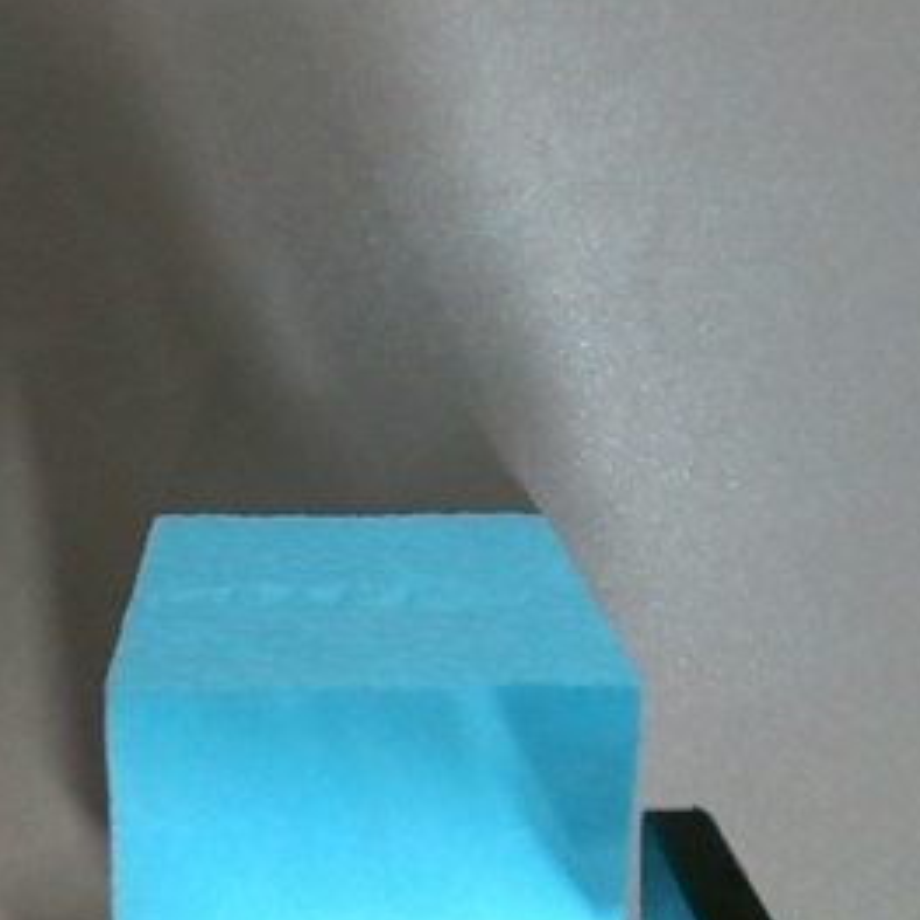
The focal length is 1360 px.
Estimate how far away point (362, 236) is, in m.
0.192
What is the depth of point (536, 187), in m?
0.191
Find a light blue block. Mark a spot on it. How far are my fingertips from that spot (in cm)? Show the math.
Where the fingertips would meet: pixel (247, 848), depth: about 16.4 cm
Light blue block: pixel (372, 718), depth: about 14.8 cm
Forward = object depth - fingertip depth = 14.8 - 16.4 = -1.6 cm
Right of the fingertips: about 1.5 cm
Down from the fingertips: about -2.0 cm
Total distance = sqrt(forward^2 + right^2 + down^2) = sqrt((-1.6)^2 + 1.5^2 + (-2.0)^2) = 3.0 cm
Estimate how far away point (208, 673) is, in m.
0.149
